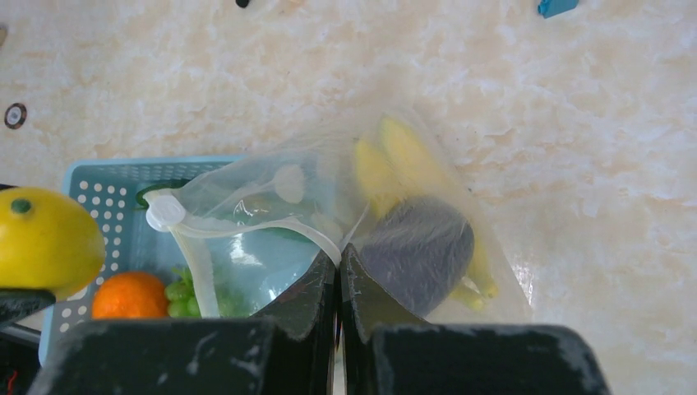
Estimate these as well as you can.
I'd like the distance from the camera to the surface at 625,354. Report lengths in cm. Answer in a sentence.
The surface at 625,354 sits 29.6 cm from the camera.

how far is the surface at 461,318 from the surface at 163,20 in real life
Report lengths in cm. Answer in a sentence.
The distance of the surface at 163,20 from the surface at 461,318 is about 51.9 cm.

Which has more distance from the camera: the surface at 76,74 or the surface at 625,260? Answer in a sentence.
Comparing the surface at 76,74 and the surface at 625,260, the more distant object is the surface at 76,74.

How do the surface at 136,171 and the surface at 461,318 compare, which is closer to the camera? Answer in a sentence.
Of the surface at 136,171 and the surface at 461,318, the shallower in depth is the surface at 461,318.

